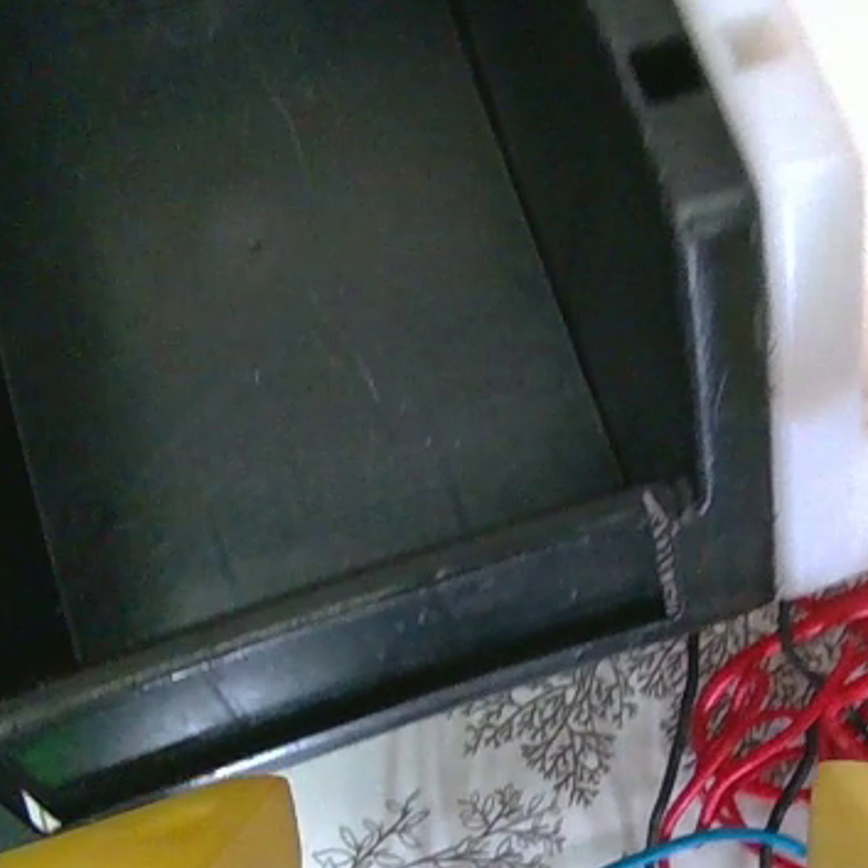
Tell me: right or left, which direction moves the gripper toward the black bin located at (232,244)? Return JSON.
=> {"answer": "left"}
would the gripper's fingertips end up beyond the black bin located at (232,244) after going 3 inches forward? Return JSON.
=> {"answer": false}
